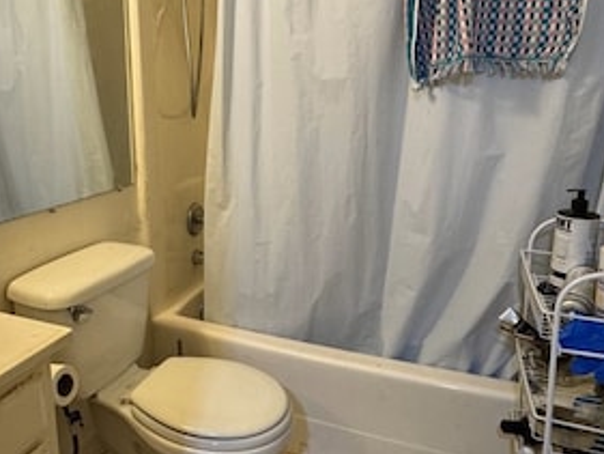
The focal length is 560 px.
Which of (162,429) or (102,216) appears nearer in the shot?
(162,429)

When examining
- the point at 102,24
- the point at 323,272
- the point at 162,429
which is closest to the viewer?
the point at 162,429

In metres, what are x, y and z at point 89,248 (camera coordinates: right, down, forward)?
(-0.62, 0.06, 1.52)

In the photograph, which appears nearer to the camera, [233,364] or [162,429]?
[162,429]

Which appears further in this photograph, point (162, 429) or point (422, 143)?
point (422, 143)

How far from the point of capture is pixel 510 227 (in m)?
1.65

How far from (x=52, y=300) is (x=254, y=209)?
776 mm

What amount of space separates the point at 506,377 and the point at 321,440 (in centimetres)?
57

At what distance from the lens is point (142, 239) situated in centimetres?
183

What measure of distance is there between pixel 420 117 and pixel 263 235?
1.98 feet

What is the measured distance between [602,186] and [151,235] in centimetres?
129

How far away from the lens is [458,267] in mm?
1762

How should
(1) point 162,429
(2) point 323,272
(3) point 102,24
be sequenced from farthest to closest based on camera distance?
(2) point 323,272 → (3) point 102,24 → (1) point 162,429

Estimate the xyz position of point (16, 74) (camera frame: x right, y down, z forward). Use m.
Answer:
(-0.76, -0.41, 1.33)

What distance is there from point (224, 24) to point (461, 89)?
72 centimetres

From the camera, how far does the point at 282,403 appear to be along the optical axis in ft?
4.68

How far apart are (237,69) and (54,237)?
2.52ft

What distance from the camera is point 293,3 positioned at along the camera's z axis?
163 cm

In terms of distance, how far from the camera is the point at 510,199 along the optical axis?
1.63 metres

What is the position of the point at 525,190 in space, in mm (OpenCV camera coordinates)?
(557, -107, 1616)

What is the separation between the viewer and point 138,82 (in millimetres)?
1701

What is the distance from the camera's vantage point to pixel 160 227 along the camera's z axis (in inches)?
75.0

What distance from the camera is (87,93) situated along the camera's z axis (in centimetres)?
153
